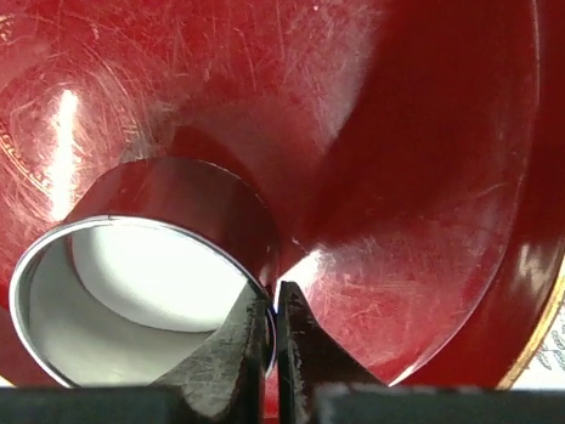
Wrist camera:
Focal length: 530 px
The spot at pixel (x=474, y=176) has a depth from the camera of 12 cm.
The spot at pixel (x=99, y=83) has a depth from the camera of 15 cm.
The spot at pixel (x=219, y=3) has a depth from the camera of 13 cm.
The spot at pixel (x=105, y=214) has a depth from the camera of 12 cm.
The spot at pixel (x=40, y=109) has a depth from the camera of 17 cm.
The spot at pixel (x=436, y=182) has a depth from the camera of 13 cm.
